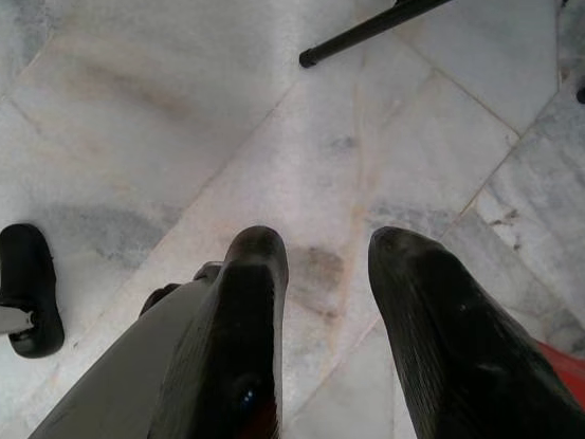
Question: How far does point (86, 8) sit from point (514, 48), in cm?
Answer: Around 66.1 centimeters

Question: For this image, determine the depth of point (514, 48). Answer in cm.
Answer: Around 67.3 centimeters

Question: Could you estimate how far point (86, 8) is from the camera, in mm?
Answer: Around 615 millimeters

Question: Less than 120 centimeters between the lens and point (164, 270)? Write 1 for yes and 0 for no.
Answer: 1

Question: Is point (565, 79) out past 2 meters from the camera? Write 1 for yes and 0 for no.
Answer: 0

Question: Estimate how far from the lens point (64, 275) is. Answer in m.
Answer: Around 0.627 meters

